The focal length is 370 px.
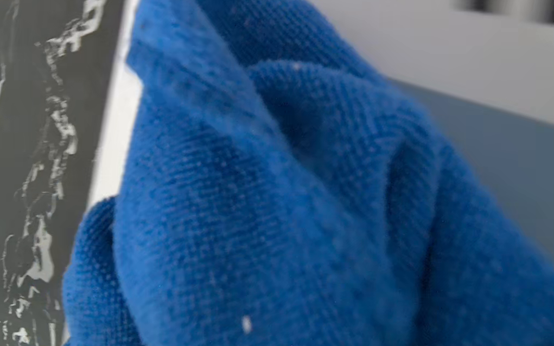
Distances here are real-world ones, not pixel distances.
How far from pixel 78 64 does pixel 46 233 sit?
93 millimetres

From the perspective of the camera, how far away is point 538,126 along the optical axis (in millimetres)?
90

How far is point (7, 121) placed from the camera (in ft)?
0.733

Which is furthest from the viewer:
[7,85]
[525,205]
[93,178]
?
[7,85]

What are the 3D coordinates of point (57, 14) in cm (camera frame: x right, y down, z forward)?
(-12.0, -8.1, 18.7)

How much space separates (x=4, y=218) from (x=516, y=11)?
0.286 meters

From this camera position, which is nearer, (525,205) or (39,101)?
(525,205)

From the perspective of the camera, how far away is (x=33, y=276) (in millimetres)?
219

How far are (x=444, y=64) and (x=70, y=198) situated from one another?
18.7cm

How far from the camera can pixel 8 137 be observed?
224 mm

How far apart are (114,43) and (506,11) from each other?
0.156 meters

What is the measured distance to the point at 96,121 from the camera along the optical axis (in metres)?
0.177

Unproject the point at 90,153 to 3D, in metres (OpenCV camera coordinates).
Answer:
(-0.095, -0.010, 0.181)

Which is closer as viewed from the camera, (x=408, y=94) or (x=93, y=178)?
(x=408, y=94)

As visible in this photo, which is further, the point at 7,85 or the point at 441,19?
the point at 7,85

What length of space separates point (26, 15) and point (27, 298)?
0.160m

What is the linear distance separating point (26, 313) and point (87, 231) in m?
0.202

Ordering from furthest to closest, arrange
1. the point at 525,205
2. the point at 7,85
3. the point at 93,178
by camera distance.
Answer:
the point at 7,85
the point at 93,178
the point at 525,205

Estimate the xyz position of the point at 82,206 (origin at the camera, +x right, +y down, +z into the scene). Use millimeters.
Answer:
(-101, 16, 188)

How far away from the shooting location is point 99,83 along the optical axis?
0.174 meters

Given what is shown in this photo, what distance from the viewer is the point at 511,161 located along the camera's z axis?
9.3 cm

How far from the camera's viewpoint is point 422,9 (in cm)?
9.7

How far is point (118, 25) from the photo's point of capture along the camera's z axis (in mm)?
163
